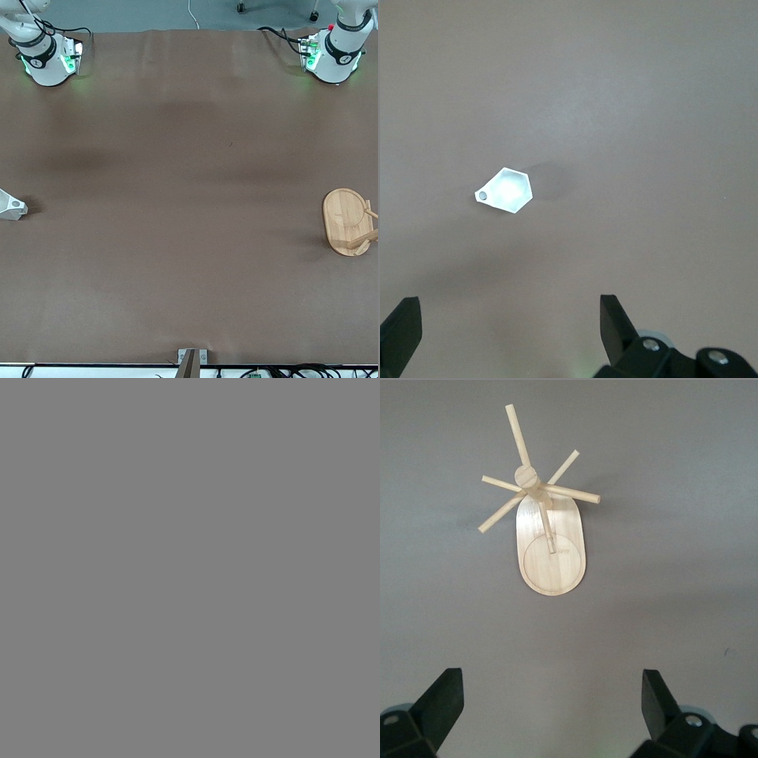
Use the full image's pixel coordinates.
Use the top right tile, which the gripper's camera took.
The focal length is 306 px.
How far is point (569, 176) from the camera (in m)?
0.67
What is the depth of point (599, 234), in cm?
67.5
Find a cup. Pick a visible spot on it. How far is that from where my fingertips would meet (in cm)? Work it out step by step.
Where the fingertips would meet: at (510, 301), depth ≈ 16.4 cm
Cup: at (505, 191), depth ≈ 62.6 cm
Forward = object depth - fingertip depth = 62.6 - 16.4 = 46.2 cm
Right of the fingertips ≈ -4.2 cm
Down from the fingertips ≈ -5.8 cm
Straight-line distance = sqrt(forward^2 + right^2 + down^2) = sqrt(46.2^2 + (-4.2)^2 + (-5.8)^2) = 46.8 cm
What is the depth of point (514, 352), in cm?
71.7
